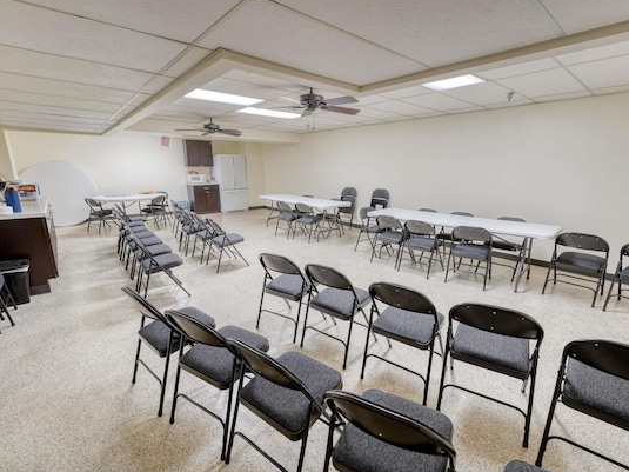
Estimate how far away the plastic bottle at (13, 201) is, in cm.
378.0
